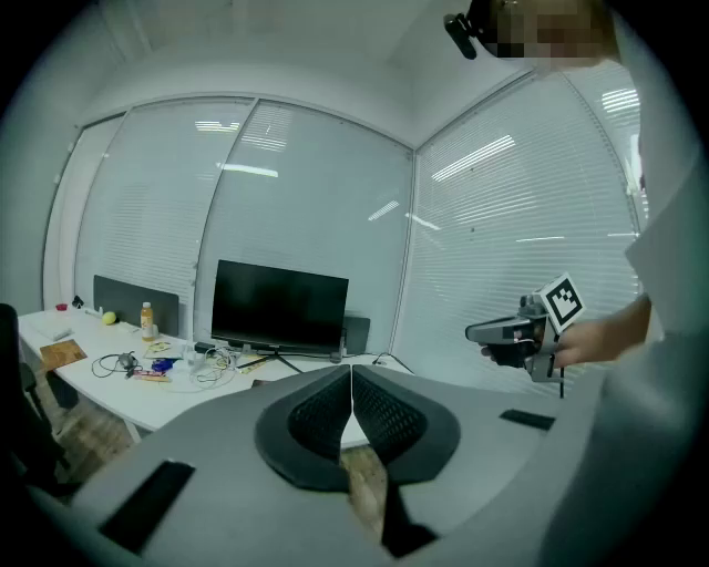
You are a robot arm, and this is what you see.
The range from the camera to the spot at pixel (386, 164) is 42.7 in.
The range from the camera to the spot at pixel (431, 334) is 34.4 in.
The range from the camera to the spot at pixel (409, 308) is 42.7 in.
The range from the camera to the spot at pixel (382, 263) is 42.9 in.
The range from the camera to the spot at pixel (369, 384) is 3.3 in.
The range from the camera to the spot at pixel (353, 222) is 39.8 in.
